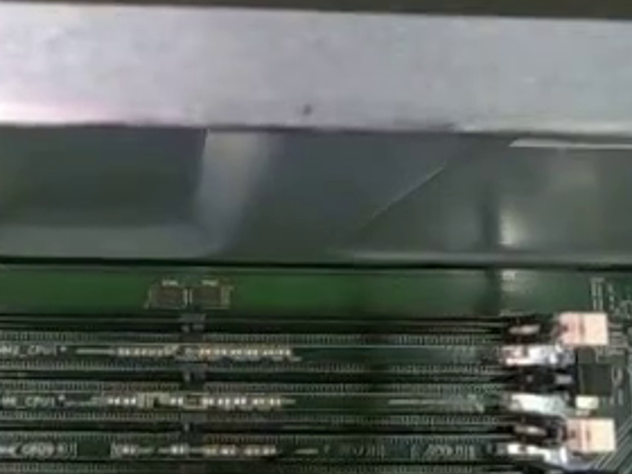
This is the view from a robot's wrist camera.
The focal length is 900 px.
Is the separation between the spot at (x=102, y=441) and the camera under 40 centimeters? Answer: yep
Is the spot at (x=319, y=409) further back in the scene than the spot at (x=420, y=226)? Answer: yep
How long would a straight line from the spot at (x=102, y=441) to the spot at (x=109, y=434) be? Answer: 0.2 centimeters
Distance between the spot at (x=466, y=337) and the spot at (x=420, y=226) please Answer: Around 5.4 centimeters, point to point.
